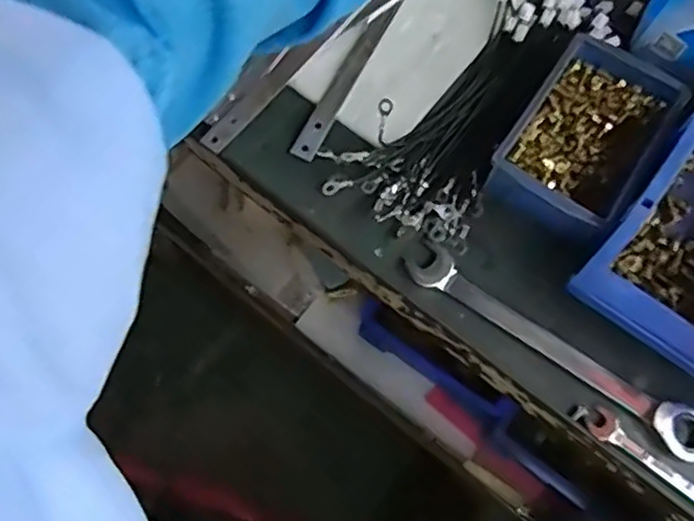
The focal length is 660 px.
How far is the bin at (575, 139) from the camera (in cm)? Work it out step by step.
Endpoints: (635, 57), (536, 222)
Physical size: about 14.5 cm
Size in the image = sqrt((635 - 536)^2 + (222 - 57)^2) = 192 px
Distance = focal length * physical size / size in the image = 660 * 14.5 / 192 = 49.8 cm
